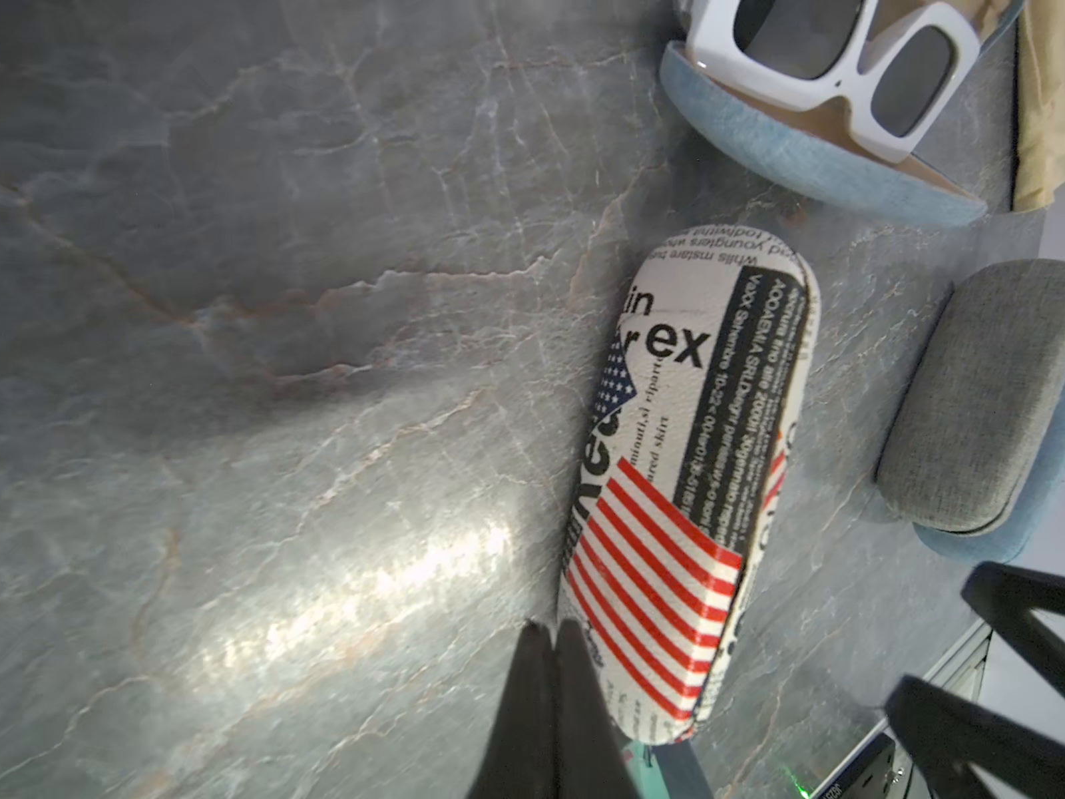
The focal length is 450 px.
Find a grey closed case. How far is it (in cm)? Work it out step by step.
Pixel: (980, 401)
Endpoints: (928, 526), (1040, 259)
Size in pixels = √((1040 − 928)² + (526 − 259)²) = 290 px
Actual size ≈ 15.6 cm
Depth = focal length × actual size ÷ size in pixels = 450 × 15.6 ÷ 290 = 24.2 cm
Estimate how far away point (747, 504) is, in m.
0.13
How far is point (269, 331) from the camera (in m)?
0.12
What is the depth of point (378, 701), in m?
0.15
